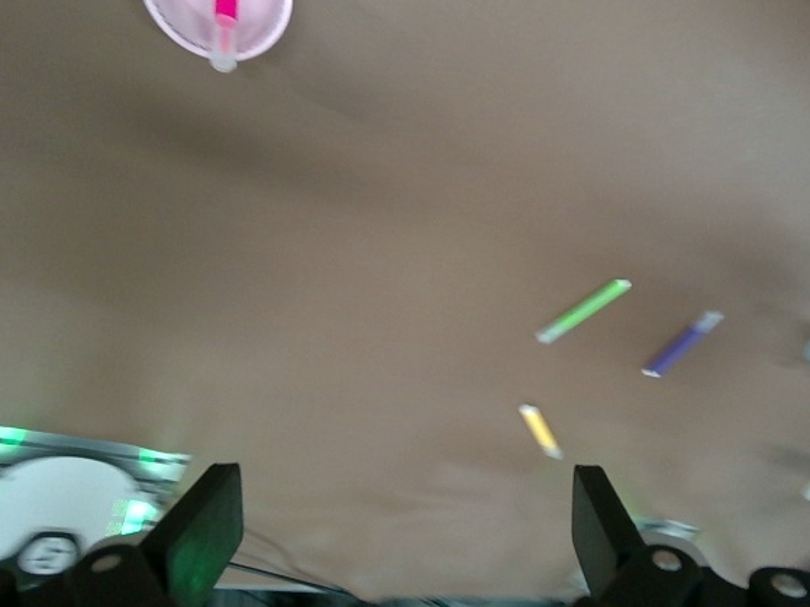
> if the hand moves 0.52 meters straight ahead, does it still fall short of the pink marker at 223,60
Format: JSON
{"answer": false}
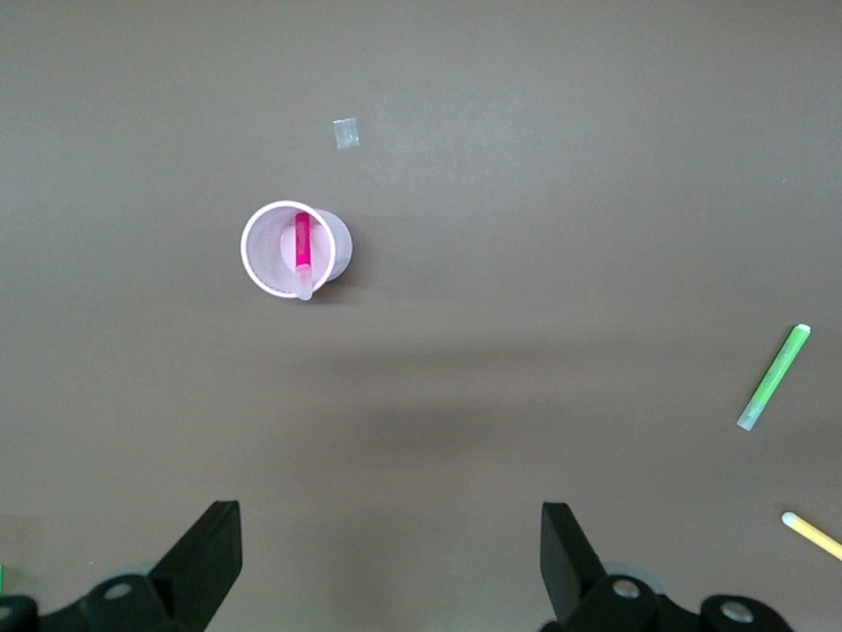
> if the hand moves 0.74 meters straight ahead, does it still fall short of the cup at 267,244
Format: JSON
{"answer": false}
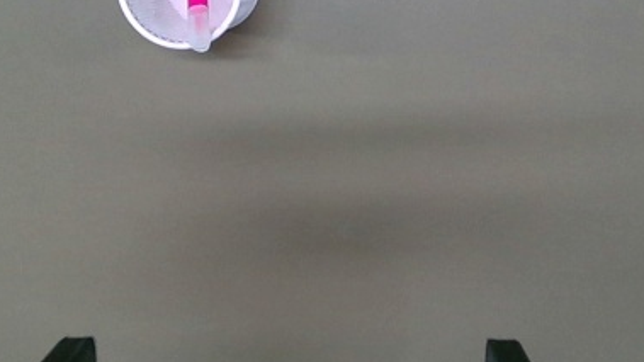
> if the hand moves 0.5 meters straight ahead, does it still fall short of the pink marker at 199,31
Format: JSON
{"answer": false}
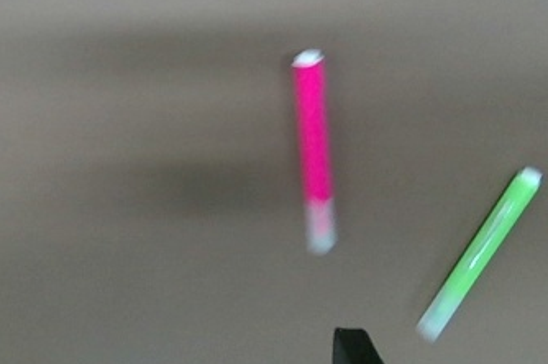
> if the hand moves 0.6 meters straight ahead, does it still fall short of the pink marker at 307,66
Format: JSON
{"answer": false}
